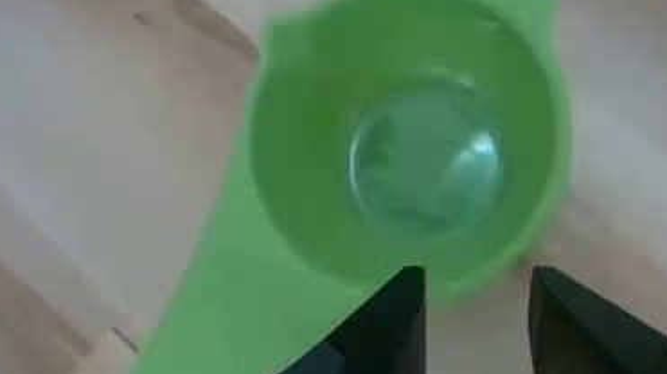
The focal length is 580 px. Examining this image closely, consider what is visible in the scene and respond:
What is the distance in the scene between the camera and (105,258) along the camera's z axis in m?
0.190

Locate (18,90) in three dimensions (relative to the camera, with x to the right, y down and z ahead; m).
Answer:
(-0.103, -0.032, 0.211)

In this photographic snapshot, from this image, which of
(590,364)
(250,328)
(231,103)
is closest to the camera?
(590,364)

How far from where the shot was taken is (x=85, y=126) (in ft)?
0.657

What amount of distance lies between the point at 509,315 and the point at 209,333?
0.244ft

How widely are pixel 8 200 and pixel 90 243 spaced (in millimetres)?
35

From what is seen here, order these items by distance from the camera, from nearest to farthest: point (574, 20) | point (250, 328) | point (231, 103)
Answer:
1. point (250, 328)
2. point (574, 20)
3. point (231, 103)

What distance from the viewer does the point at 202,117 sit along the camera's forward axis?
187 mm

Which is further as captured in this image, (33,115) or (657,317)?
(33,115)

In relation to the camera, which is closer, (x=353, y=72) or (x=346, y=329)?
(x=346, y=329)

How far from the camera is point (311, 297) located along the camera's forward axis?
0.124 metres

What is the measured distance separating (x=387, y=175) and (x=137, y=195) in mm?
81

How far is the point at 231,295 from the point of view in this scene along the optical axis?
0.131 m

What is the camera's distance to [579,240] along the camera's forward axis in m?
0.144

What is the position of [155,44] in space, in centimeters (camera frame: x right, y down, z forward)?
(-5.6, -4.6, 19.7)

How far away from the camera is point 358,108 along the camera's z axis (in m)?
0.152

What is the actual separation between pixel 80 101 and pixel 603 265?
0.169 m

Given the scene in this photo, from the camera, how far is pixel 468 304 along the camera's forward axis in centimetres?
15.2

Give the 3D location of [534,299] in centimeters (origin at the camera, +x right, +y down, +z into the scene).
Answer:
(3.4, 1.9, 9.3)

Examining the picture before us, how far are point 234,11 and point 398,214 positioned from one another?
85 millimetres

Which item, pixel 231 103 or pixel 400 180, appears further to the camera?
pixel 231 103

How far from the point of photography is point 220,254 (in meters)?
0.133

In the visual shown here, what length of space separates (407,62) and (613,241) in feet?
0.233
